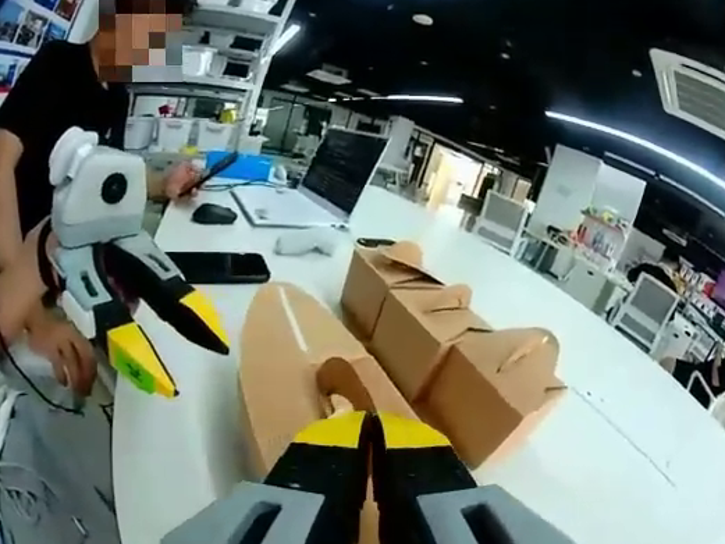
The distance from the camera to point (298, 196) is 88 centimetres.
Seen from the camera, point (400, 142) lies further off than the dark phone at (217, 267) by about 503 centimetres.
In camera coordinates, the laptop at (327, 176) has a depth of 84 centimetres.
